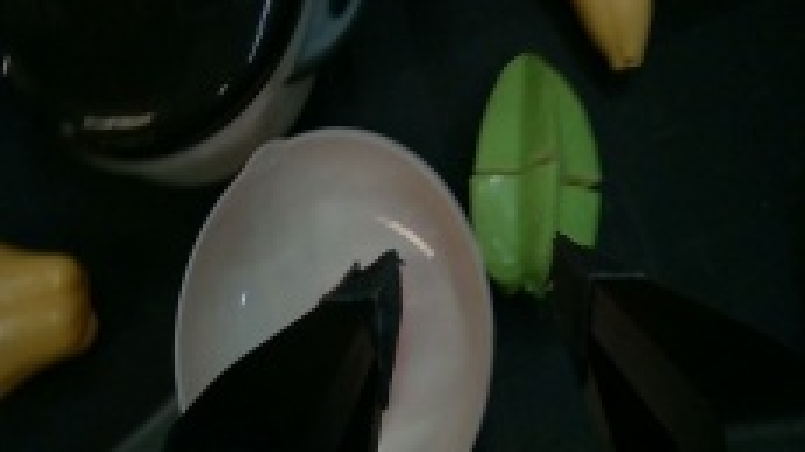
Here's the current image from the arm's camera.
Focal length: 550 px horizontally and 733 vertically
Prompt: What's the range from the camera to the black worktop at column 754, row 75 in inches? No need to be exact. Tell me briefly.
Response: Somewhere near 10 inches.

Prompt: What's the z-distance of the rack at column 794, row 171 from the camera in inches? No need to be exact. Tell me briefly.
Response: No rack in view, so I can't say.

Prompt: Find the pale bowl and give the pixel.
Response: column 309, row 236

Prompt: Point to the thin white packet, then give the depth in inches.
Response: This image doesn't seem to have a thin white packet in it.

